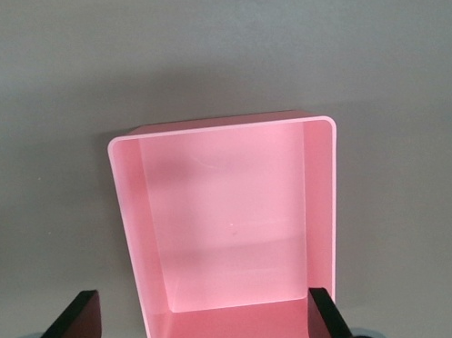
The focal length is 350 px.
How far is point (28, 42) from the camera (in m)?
0.423
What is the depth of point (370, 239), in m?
0.528
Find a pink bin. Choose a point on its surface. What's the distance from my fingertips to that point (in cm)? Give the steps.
Where the fingertips would meet: at (204, 294), depth: about 16.4 cm
Pink bin: at (226, 199), depth: about 49.7 cm
Ahead = object depth - fingertip depth = 49.7 - 16.4 = 33.3 cm
Right of the fingertips: about 1.0 cm
Down from the fingertips: about -1.4 cm
Straight-line distance = sqrt(ahead^2 + right^2 + down^2) = sqrt(33.3^2 + 1.0^2 + (-1.4)^2) = 33.3 cm
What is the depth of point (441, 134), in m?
0.482
